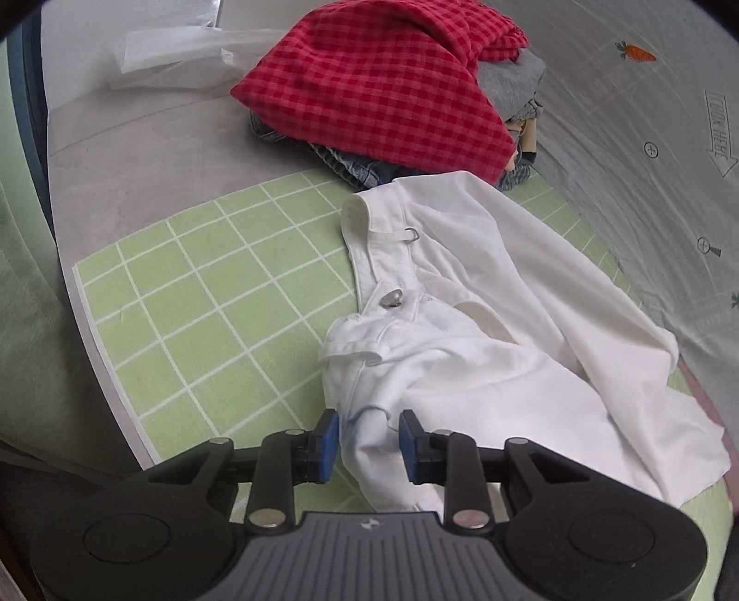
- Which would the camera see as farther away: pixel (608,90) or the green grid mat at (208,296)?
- Pixel (608,90)
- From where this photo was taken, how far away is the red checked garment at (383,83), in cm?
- Approx. 25.0 centimeters
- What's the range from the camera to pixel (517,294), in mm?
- Approx. 274 millimeters
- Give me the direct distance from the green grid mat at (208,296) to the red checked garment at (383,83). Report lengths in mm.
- Approx. 240 millimeters
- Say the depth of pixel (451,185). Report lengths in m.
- Approx. 0.303 meters
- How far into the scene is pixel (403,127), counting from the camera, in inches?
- Approx. 10.8 inches
